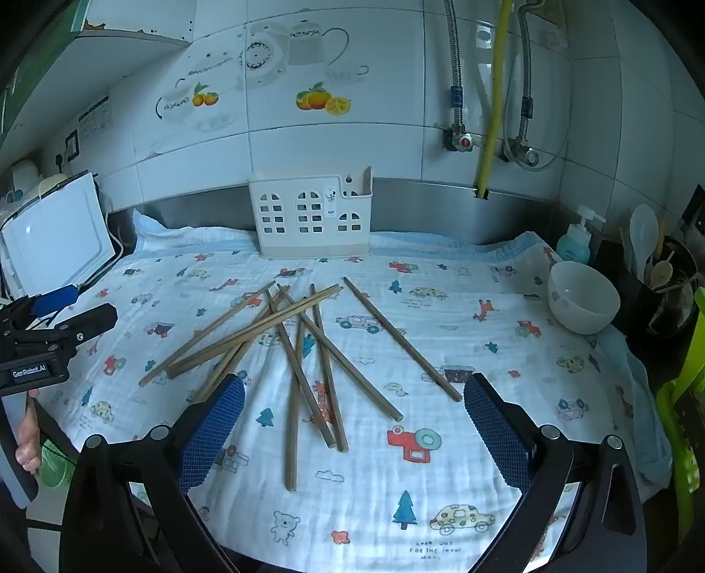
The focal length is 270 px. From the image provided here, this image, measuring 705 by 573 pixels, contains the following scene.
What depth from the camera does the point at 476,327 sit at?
0.31m

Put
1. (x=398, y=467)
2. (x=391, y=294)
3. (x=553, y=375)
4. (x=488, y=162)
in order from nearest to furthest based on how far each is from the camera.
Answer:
(x=398, y=467), (x=553, y=375), (x=391, y=294), (x=488, y=162)

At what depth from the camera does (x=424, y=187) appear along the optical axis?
17.97 inches

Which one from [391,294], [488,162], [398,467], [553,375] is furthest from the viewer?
[488,162]

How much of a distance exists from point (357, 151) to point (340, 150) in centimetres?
3.1

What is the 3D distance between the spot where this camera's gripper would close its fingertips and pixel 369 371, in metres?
0.14

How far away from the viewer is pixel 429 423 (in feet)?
0.71

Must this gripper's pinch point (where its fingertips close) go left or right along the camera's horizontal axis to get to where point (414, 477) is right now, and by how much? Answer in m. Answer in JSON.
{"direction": "right", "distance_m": 0.048}

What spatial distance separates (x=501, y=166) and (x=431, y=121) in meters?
0.16

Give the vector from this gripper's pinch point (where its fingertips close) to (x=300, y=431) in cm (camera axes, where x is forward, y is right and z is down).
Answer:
(8.2, -4.5, 7.6)

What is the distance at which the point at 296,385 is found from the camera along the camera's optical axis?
0.25 metres

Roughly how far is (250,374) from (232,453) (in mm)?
89

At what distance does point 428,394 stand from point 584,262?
0.36 m

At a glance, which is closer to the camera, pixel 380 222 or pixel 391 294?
pixel 391 294

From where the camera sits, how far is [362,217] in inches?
16.22

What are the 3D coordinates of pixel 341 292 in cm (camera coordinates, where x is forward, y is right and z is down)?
(37.1, -1.3, -1.1)

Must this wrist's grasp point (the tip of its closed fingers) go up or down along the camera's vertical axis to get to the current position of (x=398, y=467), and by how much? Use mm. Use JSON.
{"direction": "down", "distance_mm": 96}

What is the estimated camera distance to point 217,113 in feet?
1.29

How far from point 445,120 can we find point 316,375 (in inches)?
18.46

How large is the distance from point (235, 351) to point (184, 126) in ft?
1.61

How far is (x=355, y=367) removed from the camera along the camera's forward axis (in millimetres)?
269

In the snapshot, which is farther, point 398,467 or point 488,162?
point 488,162

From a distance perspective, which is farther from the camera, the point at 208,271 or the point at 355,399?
the point at 208,271

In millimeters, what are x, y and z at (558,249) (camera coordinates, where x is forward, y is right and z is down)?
(361, 355, -86)

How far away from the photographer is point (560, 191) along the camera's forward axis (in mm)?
425

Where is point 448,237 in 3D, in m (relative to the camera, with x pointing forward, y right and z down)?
(0.505, 0.192, -0.123)

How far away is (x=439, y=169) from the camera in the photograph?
1.488ft
